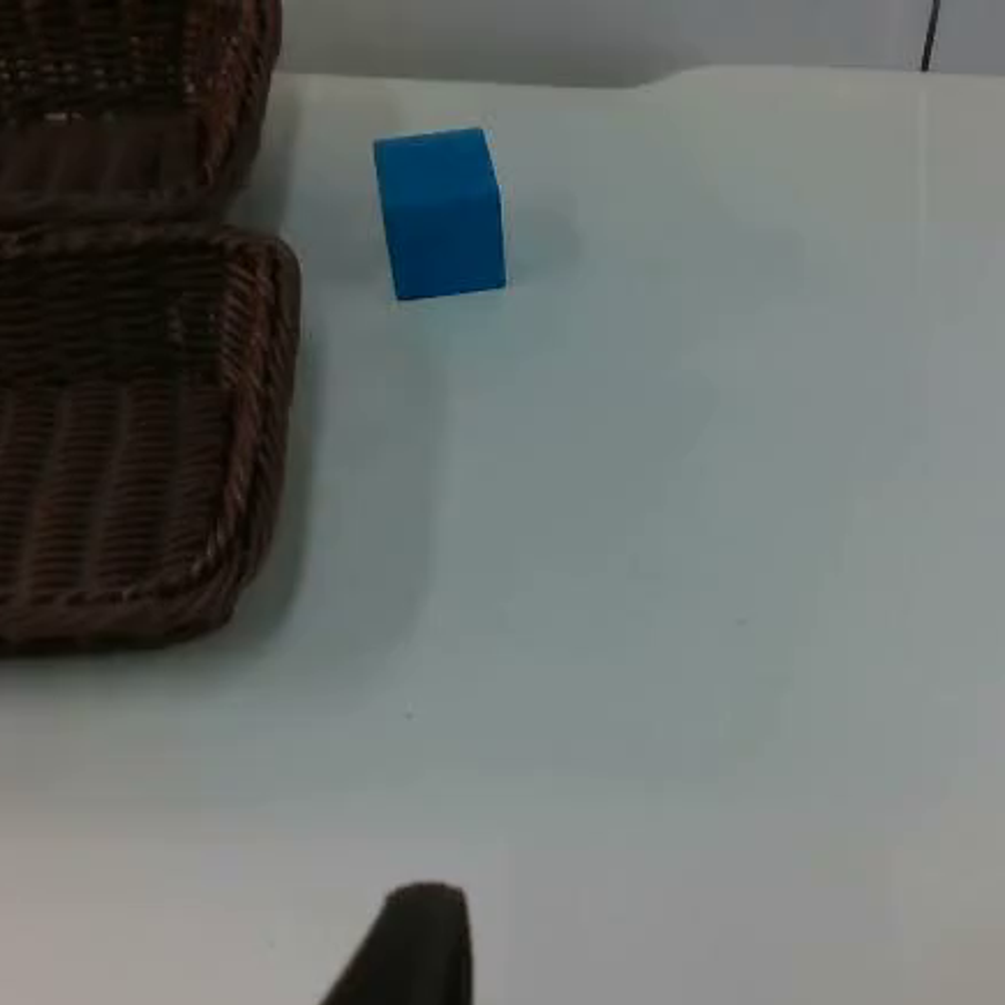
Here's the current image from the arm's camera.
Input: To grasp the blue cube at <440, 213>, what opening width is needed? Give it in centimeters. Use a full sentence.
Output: The blue cube at <440, 213> is roughly 5 cm across.
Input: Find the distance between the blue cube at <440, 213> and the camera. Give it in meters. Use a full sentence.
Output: Looking through the camera, the blue cube at <440, 213> is about 0.58 m away.
